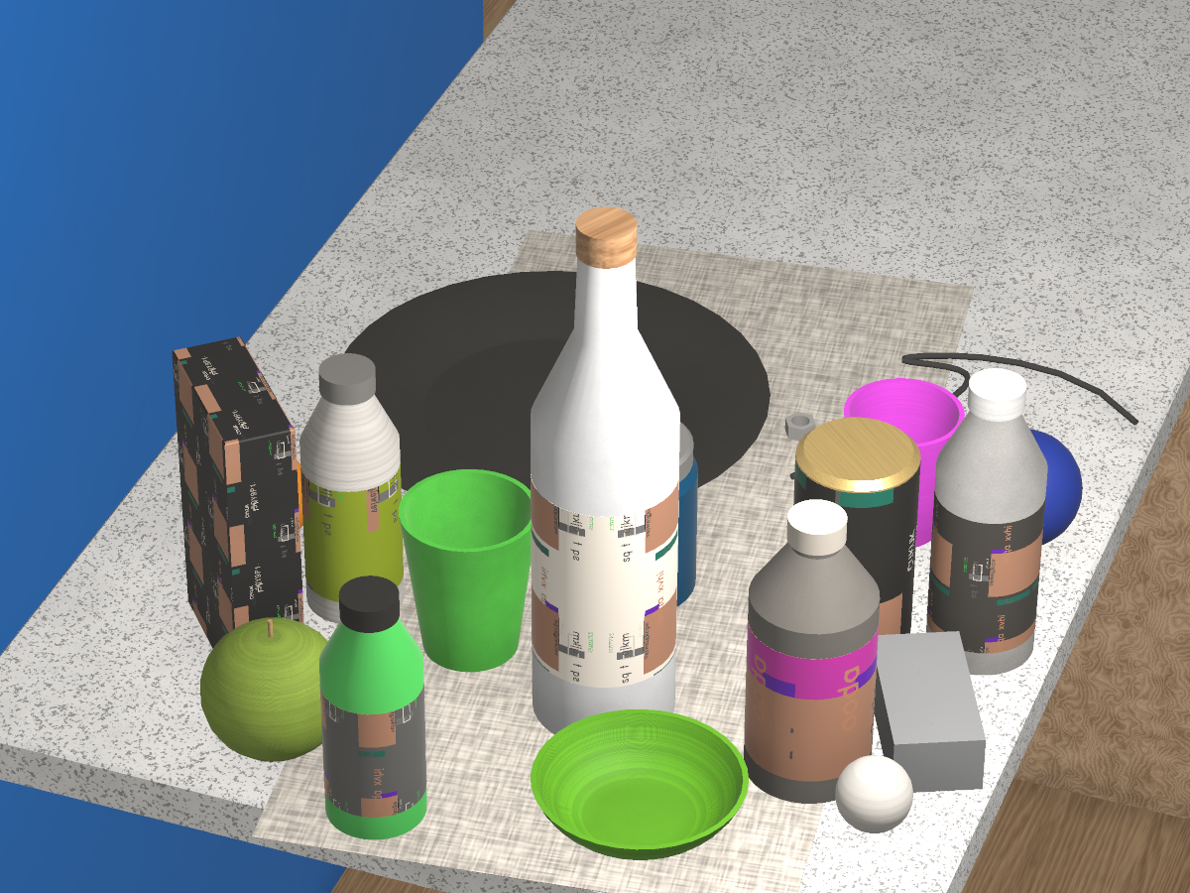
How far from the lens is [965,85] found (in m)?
2.797

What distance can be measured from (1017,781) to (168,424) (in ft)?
3.263

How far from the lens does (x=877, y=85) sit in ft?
9.175

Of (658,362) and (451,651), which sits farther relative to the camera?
(658,362)

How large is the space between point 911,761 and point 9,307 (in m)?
0.796

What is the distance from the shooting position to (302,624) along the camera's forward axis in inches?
87.40

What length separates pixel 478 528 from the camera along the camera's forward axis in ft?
7.559

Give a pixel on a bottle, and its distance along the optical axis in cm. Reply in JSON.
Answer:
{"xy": [373, 715], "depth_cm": 213.1}

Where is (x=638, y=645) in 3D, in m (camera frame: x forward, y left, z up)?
(2.206, -0.022, -0.103)

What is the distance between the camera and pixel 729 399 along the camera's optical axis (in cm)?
247.9

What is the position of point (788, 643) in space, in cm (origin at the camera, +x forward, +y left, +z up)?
(214.6, -9.7, -9.9)

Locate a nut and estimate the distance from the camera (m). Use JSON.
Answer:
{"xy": [798, 425], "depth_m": 2.477}

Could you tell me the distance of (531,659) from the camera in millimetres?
2300

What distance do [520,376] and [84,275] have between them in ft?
1.442

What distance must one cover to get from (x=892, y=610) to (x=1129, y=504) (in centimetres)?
21.8

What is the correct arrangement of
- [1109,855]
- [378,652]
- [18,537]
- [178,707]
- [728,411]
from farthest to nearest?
[1109,855]
[18,537]
[728,411]
[178,707]
[378,652]

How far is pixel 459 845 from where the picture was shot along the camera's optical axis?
2.175 m

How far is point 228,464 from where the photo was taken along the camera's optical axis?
85.90 inches

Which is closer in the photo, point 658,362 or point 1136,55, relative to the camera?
point 658,362
